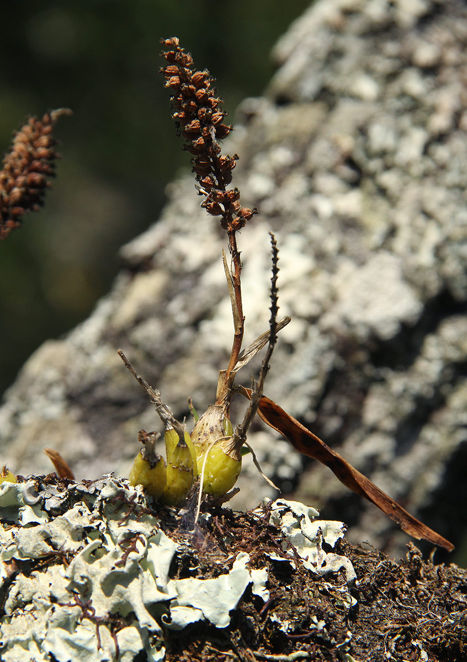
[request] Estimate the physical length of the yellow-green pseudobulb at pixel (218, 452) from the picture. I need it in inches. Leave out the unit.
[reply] 0.7
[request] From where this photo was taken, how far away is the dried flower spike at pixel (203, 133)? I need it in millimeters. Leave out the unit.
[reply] 129
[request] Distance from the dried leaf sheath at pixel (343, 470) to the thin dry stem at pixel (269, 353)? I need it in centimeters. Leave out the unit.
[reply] 3.8
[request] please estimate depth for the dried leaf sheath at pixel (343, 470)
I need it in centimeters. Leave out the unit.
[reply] 14.9
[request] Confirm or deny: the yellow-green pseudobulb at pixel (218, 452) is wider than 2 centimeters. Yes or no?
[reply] No.
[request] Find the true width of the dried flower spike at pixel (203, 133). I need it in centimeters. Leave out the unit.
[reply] 0.9
